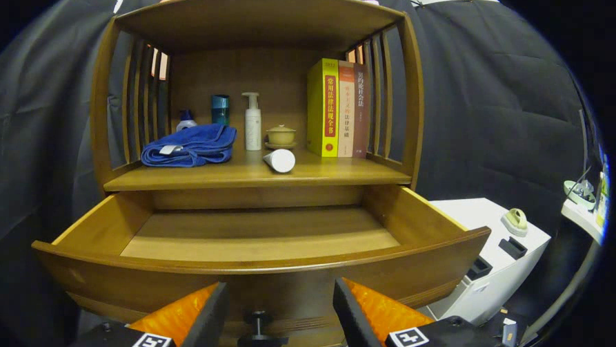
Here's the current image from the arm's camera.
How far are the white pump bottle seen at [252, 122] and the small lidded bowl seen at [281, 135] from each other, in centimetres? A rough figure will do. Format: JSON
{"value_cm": 10}

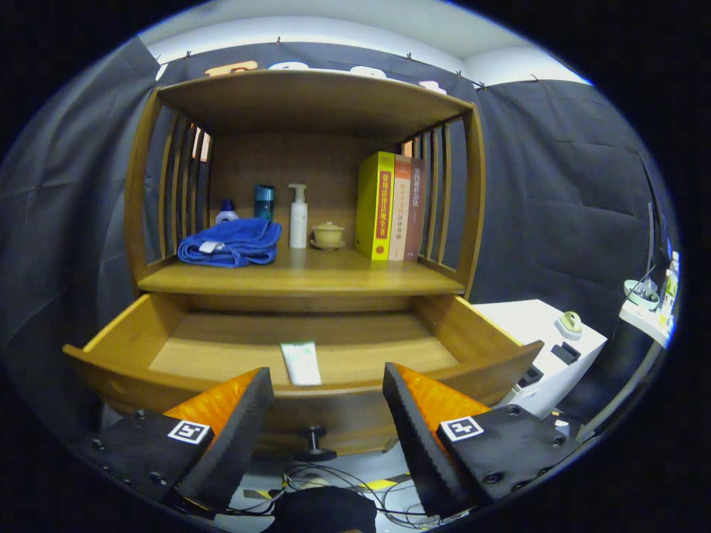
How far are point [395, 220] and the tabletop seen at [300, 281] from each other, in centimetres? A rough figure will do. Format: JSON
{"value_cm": 29}

